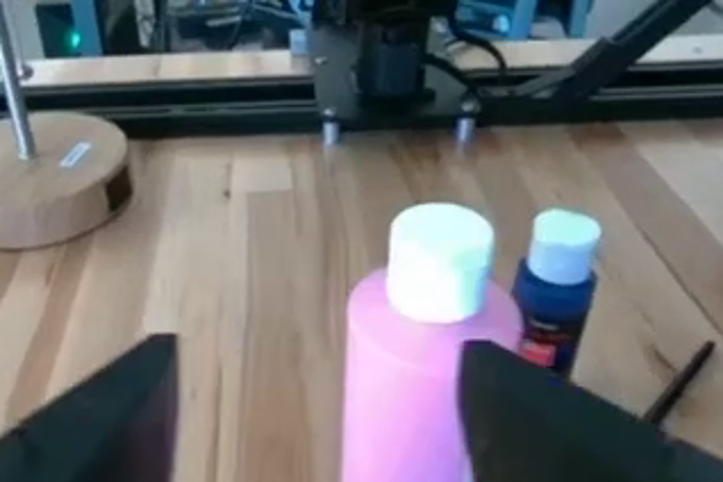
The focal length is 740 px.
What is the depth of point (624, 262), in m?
0.442
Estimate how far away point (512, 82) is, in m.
0.620
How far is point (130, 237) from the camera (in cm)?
48.7
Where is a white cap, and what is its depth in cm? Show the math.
Location: (444, 237)
Edge pixels: (441, 203), (441, 321)
Span in pixels = 321 - 203 = 118 px
True span ≈ 3.2 cm
Depth = focal length · true span / span in pixels = 740 · 3.2 / 118 = 20.1 cm
